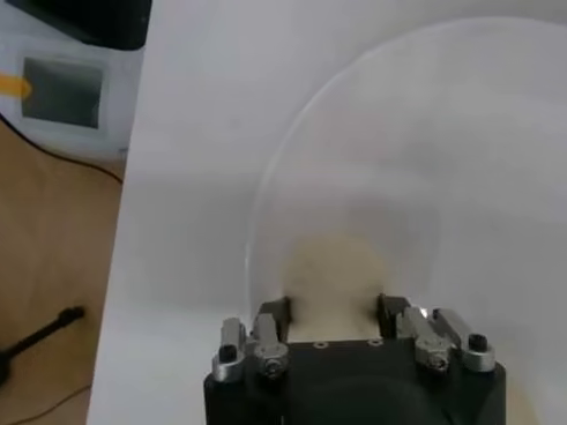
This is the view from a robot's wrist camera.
Prompt: Which has the larger depth value, the surface at (32, 96) or the surface at (465, 367)?
Response: surface at (32, 96)

Prompt: The surface at (553, 185) is how far from the camera (inches)? No need to be exact.
Response: 9

Prompt: Tell me how far it is between the surface at (394, 317) and the surface at (148, 187). Use inches. No need to be exact.
Response: 7

Prompt: Estimate how far the surface at (54, 350) lies from the surface at (465, 367) in the physical scene. Use inches. No need to be exact.
Response: 44

Prompt: Please tell me the depth of the surface at (456, 47) as seen from the camera. Use inches. No need to be exact.
Response: 9

Prompt: Please tell me the depth of the surface at (394, 317) as seen from the camera. Use inches. No need to be exact.
Response: 8

